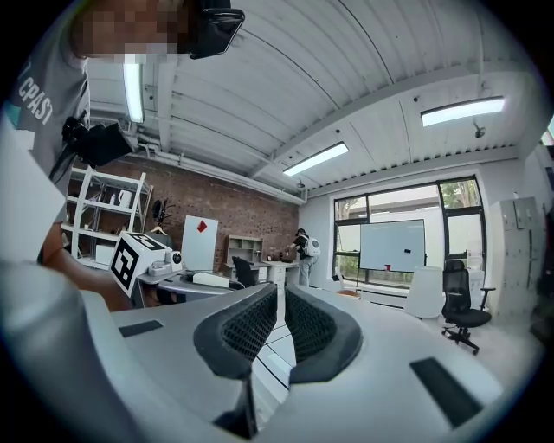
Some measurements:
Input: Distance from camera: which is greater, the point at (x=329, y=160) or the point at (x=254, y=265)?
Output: The point at (x=254, y=265).
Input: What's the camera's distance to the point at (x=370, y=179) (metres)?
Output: 2.61 m.
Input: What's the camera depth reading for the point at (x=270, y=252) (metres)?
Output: 3.58 m.
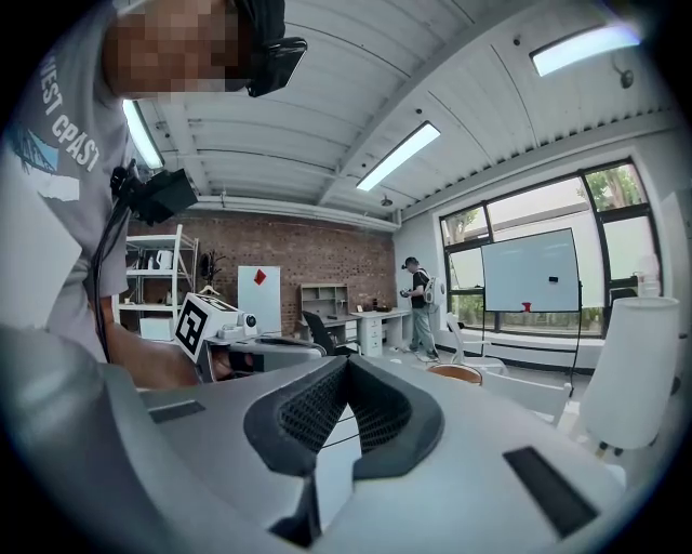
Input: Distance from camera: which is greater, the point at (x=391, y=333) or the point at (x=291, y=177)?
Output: The point at (x=391, y=333).
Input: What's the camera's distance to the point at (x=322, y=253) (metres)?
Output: 3.08 m.
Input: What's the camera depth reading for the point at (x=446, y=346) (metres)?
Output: 2.65 m.
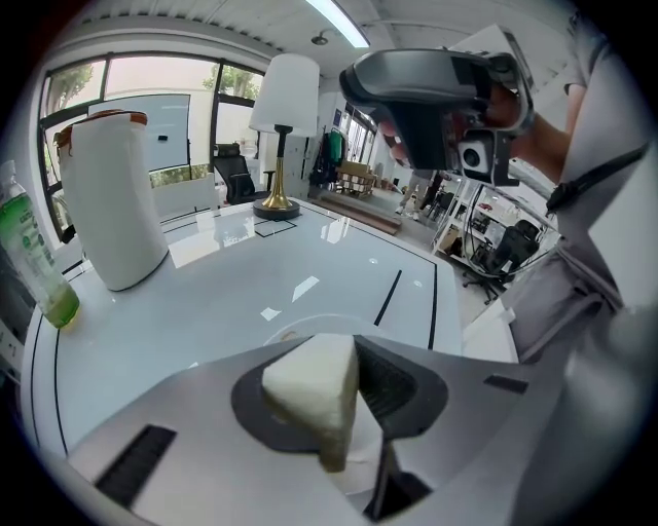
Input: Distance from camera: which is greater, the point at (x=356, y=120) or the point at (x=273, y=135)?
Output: The point at (x=356, y=120).
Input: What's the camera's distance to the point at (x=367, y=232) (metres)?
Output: 0.42 m.
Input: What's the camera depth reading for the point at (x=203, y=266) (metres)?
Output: 0.19 m.
